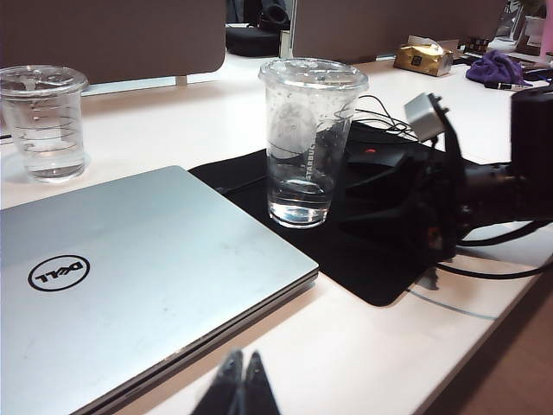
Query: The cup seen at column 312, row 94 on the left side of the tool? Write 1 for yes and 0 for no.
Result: 0
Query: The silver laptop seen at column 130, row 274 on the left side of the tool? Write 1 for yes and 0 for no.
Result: 1
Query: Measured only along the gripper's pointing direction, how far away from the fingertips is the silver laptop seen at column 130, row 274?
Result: 17 centimeters
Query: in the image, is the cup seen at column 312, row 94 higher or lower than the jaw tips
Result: higher
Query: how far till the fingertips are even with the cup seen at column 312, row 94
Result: 24 centimeters
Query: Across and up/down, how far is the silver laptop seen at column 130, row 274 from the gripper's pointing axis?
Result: left by 11 centimeters, down by 11 centimeters
